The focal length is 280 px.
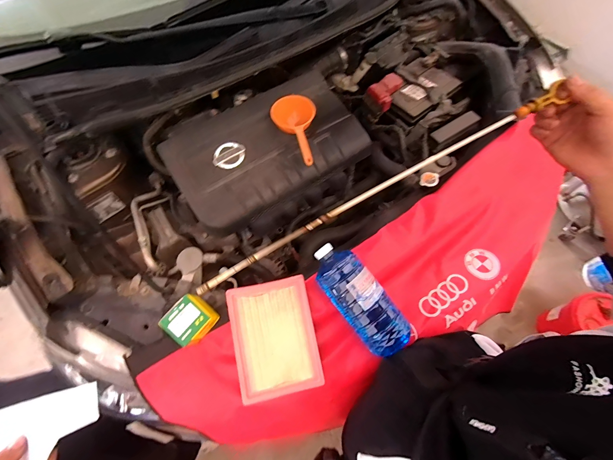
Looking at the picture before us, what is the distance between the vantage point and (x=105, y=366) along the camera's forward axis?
568 millimetres

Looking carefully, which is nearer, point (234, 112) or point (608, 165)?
point (608, 165)

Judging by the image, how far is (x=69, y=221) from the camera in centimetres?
69.2

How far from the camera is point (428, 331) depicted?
67.3cm

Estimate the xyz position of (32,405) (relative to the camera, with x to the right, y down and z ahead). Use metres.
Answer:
(-0.369, 0.236, 0.383)

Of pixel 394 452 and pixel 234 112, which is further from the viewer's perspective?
pixel 234 112

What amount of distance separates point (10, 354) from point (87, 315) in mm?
1627

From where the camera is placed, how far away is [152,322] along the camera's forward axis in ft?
1.994

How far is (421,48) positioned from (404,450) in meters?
1.080

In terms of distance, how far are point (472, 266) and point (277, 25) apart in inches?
32.20

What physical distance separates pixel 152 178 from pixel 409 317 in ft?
2.678

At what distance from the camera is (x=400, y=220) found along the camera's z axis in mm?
699

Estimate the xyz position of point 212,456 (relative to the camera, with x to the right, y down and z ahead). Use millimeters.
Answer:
(-381, 912, 1149)

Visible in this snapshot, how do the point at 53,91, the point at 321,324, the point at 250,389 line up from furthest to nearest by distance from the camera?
1. the point at 53,91
2. the point at 321,324
3. the point at 250,389

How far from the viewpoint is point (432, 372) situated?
0.439 metres

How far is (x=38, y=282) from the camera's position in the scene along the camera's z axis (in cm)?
58.8

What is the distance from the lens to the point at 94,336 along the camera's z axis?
0.581 meters

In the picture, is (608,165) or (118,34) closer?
(608,165)

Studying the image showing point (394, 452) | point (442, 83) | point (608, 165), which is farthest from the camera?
point (442, 83)

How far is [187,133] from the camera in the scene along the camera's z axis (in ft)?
2.346

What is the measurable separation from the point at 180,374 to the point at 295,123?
24.65 inches

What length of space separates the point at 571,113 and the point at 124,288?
85.3 centimetres

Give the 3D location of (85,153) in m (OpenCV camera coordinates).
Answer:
(-0.574, -0.198, 0.738)
